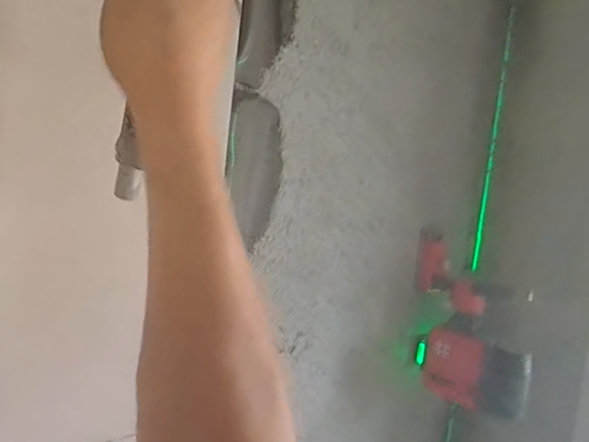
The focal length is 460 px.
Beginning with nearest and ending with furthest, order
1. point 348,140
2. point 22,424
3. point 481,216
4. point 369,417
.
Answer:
point 22,424 < point 348,140 < point 369,417 < point 481,216

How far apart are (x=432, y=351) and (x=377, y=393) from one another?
0.334ft

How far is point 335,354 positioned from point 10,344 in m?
0.392

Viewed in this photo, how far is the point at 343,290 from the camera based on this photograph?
0.605m

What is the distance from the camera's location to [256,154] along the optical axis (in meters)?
0.482

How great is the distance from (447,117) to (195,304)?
0.564 m

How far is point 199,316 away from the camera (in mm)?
245

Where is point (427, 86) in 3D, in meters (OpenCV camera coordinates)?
(0.184, -0.187, 0.653)

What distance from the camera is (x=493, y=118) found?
763 millimetres

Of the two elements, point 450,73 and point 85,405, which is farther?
point 450,73

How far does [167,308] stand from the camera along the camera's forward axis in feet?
0.823

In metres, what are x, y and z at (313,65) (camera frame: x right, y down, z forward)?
(0.020, -0.173, 0.516)

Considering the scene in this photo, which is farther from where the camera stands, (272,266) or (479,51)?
(479,51)

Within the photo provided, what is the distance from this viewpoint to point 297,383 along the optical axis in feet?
1.879

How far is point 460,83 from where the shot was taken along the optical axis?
697mm

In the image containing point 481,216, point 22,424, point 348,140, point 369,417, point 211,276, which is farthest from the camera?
point 481,216

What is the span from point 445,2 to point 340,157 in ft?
0.917

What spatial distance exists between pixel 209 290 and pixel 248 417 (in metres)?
0.067

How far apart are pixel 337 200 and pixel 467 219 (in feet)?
0.934

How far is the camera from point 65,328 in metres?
0.361

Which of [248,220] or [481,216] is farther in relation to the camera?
[481,216]

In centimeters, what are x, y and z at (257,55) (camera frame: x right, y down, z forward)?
(-3.6, -16.3, 45.4)

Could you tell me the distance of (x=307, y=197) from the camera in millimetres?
543
